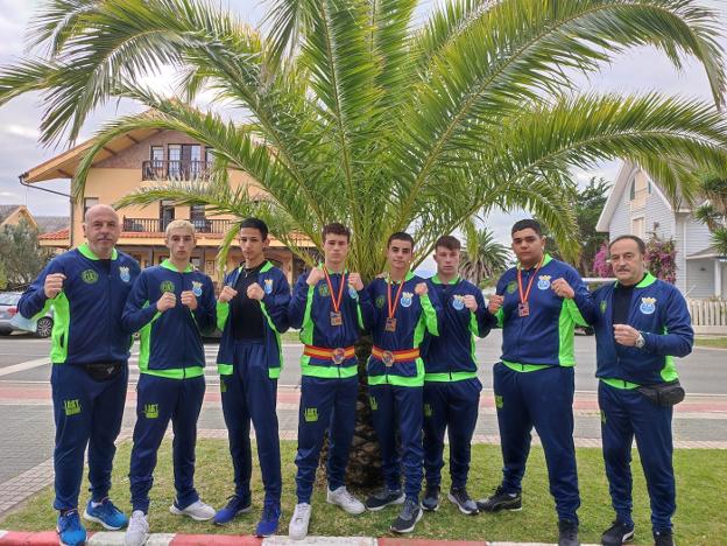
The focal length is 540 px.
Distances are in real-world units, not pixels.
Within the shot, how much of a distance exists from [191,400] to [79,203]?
7.62 feet

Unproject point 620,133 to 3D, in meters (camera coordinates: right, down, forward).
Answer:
(2.06, -1.12, 4.34)

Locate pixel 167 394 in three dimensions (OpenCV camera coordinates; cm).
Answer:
(-143, 88, 393)

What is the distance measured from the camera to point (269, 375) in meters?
3.97

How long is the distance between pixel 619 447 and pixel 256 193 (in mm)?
4827

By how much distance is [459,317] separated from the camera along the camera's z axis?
434 cm

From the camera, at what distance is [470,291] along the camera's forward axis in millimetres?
4445

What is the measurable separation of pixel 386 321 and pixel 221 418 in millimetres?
4193

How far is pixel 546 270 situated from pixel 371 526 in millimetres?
2326

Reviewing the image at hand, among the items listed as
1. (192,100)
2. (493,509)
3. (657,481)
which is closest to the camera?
(657,481)

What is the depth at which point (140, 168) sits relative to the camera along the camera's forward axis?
1059 inches

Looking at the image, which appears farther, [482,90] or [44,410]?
[44,410]

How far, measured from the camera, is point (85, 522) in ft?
13.3

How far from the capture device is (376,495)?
4453 mm

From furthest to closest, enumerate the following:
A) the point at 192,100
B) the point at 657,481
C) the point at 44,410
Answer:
the point at 44,410 → the point at 192,100 → the point at 657,481

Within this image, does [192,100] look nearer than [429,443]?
No

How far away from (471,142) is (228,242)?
4.13 m

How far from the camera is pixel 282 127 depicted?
417cm

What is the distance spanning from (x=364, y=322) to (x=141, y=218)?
954 inches

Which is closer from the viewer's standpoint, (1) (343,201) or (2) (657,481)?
(2) (657,481)

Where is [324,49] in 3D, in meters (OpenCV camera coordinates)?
(-0.26, -1.50, 3.63)

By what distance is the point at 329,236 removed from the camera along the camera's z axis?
4.09m

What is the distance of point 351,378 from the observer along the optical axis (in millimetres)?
4078
